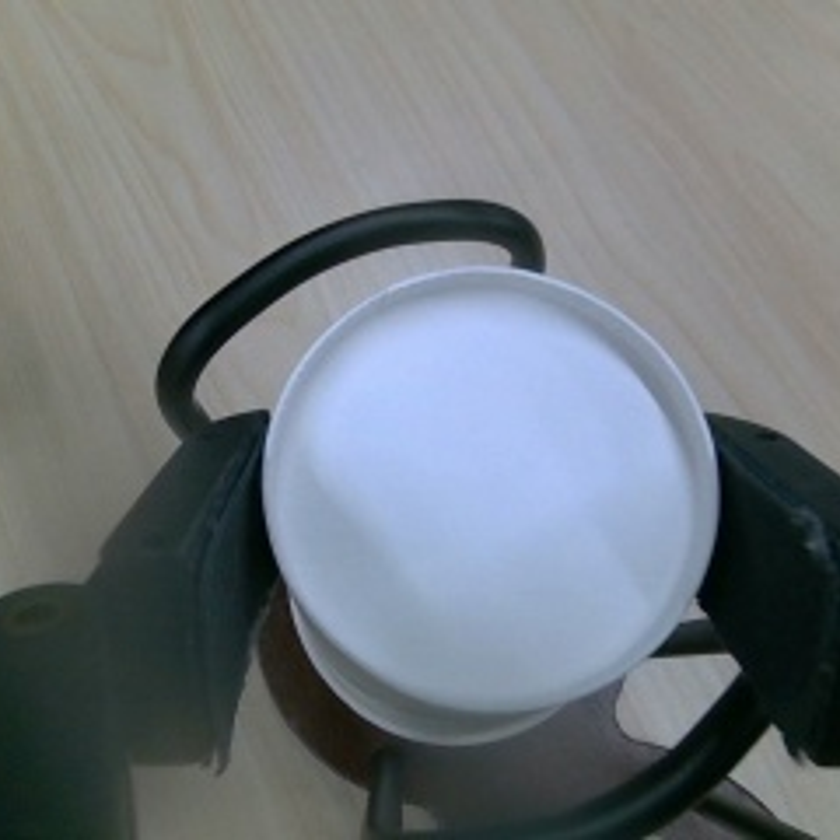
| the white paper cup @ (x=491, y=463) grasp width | 5 cm |
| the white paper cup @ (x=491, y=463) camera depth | 8 cm |
